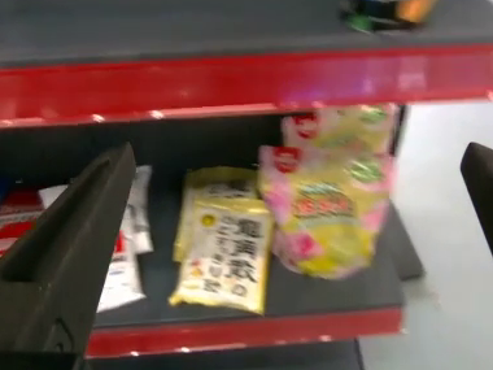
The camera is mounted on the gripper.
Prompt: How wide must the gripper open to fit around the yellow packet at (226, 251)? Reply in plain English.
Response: The physical width of the yellow packet at (226, 251) comes out to 12 cm.

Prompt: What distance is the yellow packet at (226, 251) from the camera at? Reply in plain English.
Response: The camera sees the yellow packet at (226, 251) at a depth of 66 cm.

